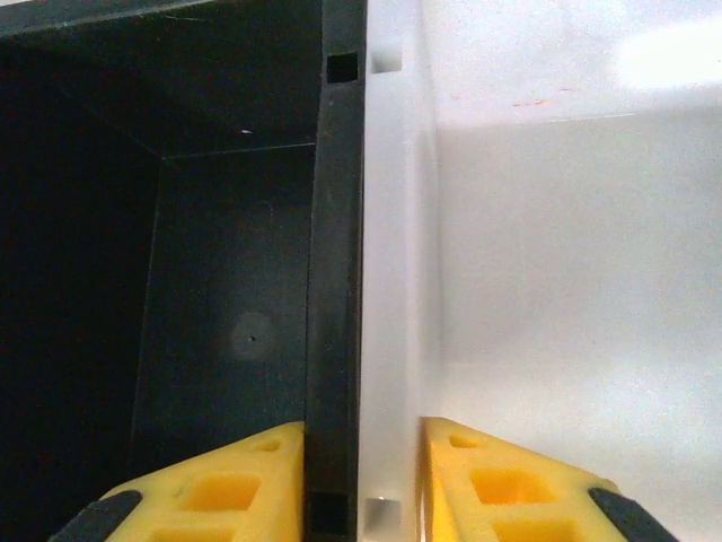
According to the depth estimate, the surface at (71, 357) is 15.4 cm from the camera.
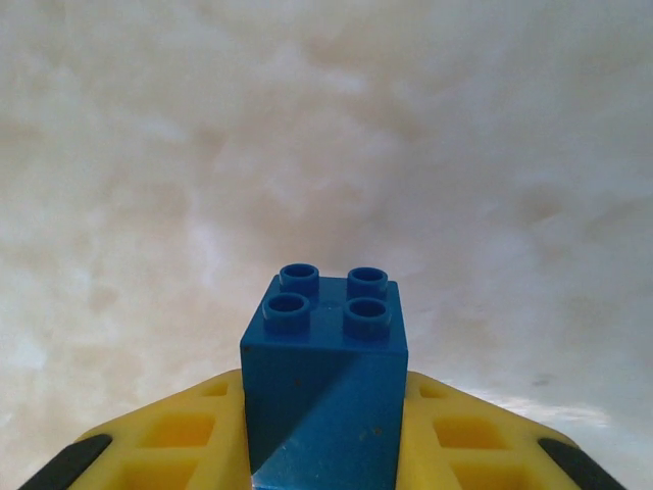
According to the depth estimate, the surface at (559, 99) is 13.6 cm from the camera.
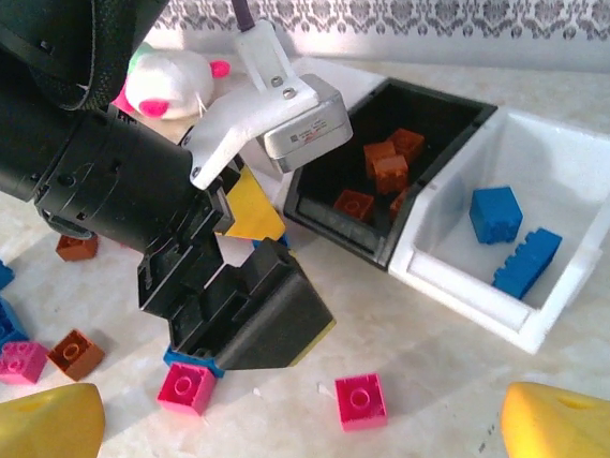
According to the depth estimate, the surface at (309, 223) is 39.1 cm from the camera.
